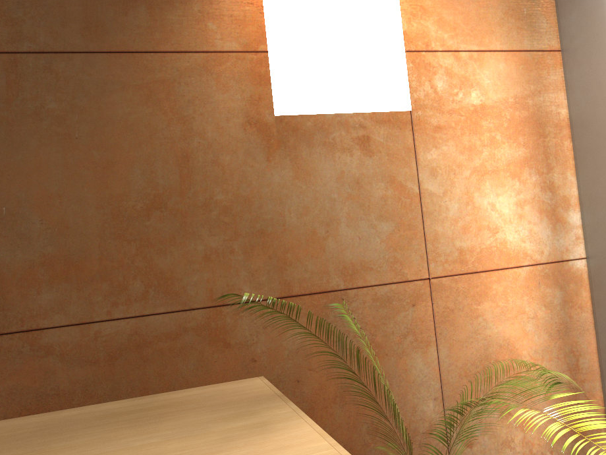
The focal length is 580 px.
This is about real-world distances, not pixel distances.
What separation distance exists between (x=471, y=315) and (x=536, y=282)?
36 cm

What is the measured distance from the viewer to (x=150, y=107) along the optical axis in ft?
7.15

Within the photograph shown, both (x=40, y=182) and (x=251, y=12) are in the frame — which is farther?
(x=251, y=12)

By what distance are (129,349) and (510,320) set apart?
5.22ft

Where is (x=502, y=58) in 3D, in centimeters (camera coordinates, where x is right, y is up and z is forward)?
(90, 76, 261)

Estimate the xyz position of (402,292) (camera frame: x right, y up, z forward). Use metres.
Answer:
(0.41, -0.27, 2.41)

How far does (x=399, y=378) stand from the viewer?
94.0 inches

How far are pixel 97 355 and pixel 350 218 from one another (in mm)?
1081

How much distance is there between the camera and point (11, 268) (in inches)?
79.6

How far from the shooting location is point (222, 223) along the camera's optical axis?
2.23 metres

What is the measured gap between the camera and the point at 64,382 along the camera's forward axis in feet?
6.71

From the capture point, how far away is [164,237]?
217 centimetres

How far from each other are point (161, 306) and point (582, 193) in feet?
6.29

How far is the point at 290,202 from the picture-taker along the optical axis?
7.57 ft

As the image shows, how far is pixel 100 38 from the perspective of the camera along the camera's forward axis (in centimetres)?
215

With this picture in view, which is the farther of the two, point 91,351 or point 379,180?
point 379,180

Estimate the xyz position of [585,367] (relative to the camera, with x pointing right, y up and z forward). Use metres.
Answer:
(1.28, -0.64, 2.64)

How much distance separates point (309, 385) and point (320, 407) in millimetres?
99

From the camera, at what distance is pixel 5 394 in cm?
199

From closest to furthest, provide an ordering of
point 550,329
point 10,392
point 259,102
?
point 10,392
point 259,102
point 550,329

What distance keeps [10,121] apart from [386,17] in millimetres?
1615

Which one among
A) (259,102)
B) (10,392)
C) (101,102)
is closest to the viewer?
(10,392)

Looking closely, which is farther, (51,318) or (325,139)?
(325,139)
